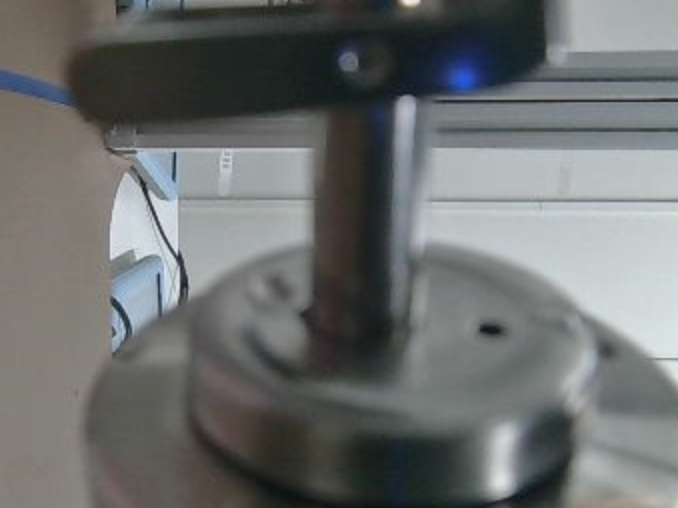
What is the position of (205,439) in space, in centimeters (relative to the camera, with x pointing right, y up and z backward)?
(-1.9, -2.6, -12.7)

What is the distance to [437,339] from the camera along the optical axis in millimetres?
136

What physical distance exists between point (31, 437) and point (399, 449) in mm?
437

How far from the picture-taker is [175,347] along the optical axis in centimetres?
14.9

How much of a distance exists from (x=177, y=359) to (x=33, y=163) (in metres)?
0.39

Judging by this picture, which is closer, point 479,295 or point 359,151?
point 359,151

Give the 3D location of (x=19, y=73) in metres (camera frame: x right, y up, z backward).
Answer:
(-0.170, 0.097, -0.484)

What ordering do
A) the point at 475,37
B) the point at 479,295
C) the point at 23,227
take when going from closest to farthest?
the point at 475,37 < the point at 479,295 < the point at 23,227

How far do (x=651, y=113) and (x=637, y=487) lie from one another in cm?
50.0

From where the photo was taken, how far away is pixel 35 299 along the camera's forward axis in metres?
0.51

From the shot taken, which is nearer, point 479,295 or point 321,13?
point 321,13

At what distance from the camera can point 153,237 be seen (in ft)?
3.89

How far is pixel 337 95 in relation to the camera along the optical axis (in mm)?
118

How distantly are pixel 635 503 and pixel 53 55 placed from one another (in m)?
0.48

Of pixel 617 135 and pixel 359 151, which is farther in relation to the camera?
pixel 617 135

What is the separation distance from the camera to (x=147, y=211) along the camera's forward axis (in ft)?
3.78

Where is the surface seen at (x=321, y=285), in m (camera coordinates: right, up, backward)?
(-0.003, -0.005, -0.136)

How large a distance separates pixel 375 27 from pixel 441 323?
1.84 inches

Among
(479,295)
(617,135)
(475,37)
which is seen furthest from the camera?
(617,135)

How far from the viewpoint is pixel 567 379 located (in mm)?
129

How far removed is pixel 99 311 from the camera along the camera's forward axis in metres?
0.63

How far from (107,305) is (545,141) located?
0.32 m

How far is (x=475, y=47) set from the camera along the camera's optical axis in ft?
0.40
